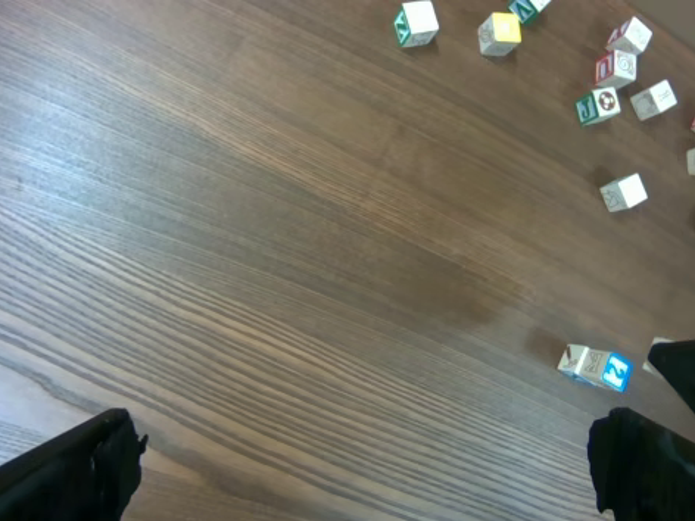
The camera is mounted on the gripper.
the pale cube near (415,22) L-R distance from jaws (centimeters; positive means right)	4.2
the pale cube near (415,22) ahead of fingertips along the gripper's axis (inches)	17.3
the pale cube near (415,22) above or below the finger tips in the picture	above
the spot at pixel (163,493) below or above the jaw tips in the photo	below
